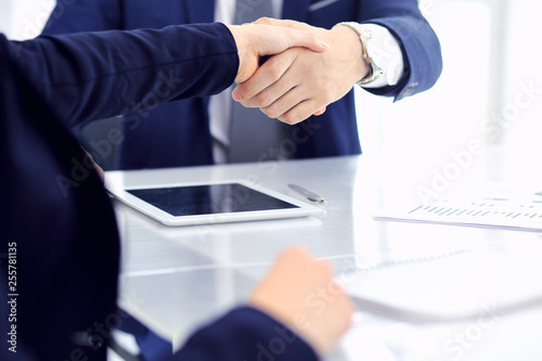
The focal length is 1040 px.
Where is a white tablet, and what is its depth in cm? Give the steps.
Position in the image: (209, 203)
Opposite edges: (107, 190), (320, 209)
Size in the image = √((320 − 107)² + (209 − 190)²) = 214 px
Real size ≈ 24.0 cm
Depth = focal length × real size / size in the image = 1040 × 24.0 / 214 = 116.6 cm
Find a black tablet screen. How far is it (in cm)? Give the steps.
Position in the image: (209, 198)
Opposite edges: (127, 190), (298, 207)
Size in the image = √((298 − 127)² + (207 − 190)²) = 172 px
Real size ≈ 19.7 cm
Depth = focal length × real size / size in the image = 1040 × 19.7 / 172 = 119.1 cm
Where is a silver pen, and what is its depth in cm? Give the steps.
Position in the image: (308, 194)
Opposite edges: (288, 184), (326, 203)
Size in the image = √((326 − 288)² + (203 − 184)²) = 42 px
Real size ≈ 4.9 cm
Depth = focal length × real size / size in the image = 1040 × 4.9 / 42 = 121.3 cm
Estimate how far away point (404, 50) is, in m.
1.496
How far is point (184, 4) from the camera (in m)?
1.667
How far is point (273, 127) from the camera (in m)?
1.690
